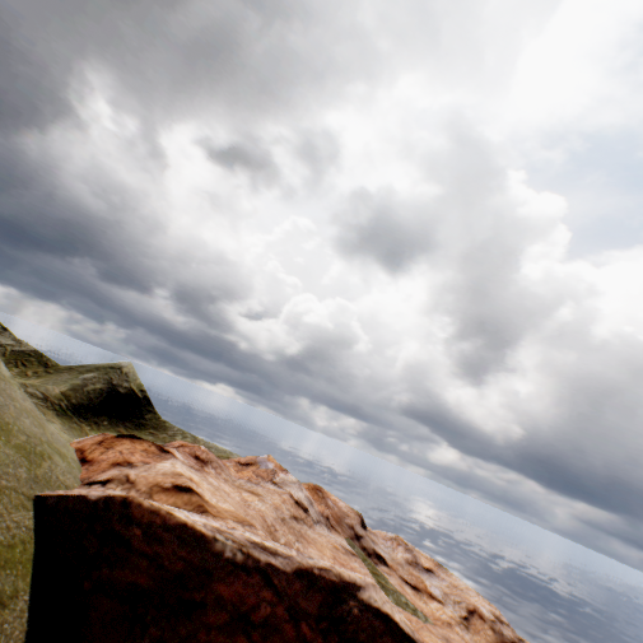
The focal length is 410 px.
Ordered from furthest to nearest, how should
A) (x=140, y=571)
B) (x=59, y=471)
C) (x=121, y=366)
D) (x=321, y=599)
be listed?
(x=121, y=366)
(x=59, y=471)
(x=321, y=599)
(x=140, y=571)

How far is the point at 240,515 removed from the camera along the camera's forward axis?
1477 centimetres

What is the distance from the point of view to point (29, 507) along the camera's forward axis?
1046 cm

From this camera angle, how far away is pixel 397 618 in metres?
11.7

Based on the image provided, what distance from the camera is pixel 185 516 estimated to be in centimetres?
1174

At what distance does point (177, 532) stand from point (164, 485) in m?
2.58

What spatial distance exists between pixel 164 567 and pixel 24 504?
4051 millimetres

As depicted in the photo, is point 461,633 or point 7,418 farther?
point 461,633

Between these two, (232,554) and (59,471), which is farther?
(59,471)

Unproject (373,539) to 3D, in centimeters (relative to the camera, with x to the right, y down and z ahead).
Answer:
(381, 1651, 3080)

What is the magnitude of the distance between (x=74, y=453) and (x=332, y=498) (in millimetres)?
19334

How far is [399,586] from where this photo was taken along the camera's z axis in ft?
89.1

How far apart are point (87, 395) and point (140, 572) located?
21515 mm

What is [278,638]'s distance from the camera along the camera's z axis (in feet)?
35.1

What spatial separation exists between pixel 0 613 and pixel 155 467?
22.1 feet

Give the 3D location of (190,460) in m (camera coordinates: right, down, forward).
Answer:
(-6.00, 6.36, 18.13)

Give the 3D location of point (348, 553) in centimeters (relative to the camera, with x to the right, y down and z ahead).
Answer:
(134, 1237, 2162)

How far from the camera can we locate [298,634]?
10.8 m

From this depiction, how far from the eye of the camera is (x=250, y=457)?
26734 mm

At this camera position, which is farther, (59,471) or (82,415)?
(82,415)

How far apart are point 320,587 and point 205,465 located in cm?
925

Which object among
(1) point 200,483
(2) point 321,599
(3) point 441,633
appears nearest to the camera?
(2) point 321,599

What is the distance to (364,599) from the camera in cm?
1155
